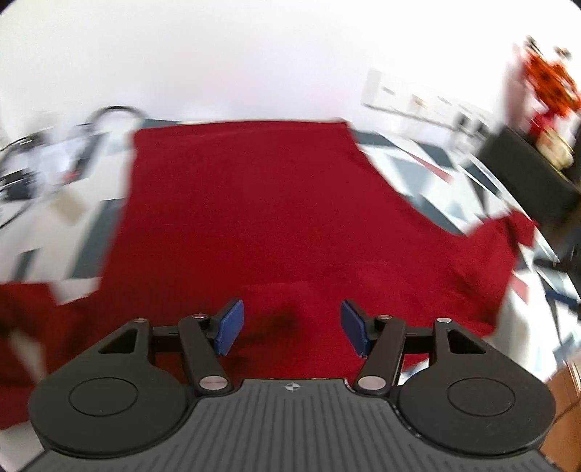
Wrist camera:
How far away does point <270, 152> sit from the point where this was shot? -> 41.6 cm
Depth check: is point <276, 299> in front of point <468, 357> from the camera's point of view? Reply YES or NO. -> NO
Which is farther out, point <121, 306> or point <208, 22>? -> point <208, 22>
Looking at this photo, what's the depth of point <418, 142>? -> 62.1 cm
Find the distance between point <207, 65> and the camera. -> 41.7 cm
